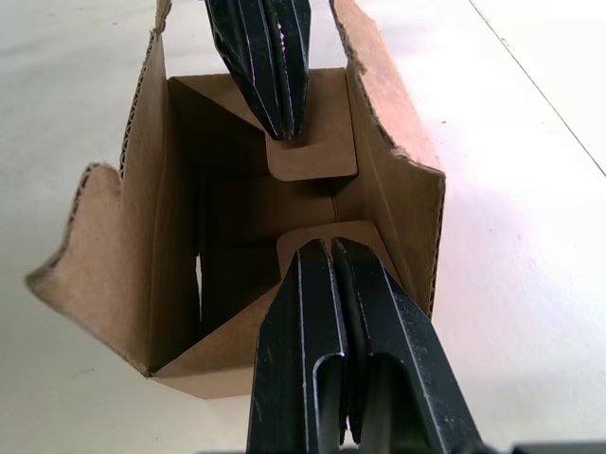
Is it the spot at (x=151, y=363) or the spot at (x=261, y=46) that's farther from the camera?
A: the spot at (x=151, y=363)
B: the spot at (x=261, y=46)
B: the spot at (x=261, y=46)
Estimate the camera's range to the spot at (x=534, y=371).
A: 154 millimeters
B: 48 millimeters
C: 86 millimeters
A: 154 millimeters
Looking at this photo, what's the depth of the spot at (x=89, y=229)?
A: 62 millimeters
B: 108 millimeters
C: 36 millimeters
A: 62 millimeters
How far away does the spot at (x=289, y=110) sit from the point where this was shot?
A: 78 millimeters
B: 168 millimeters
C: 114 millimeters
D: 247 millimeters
C: 114 millimeters
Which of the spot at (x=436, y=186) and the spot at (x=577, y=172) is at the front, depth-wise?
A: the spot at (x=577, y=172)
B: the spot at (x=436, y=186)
B: the spot at (x=436, y=186)
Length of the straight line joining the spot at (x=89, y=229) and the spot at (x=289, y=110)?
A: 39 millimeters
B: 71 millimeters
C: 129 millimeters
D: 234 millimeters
B: 71 millimeters
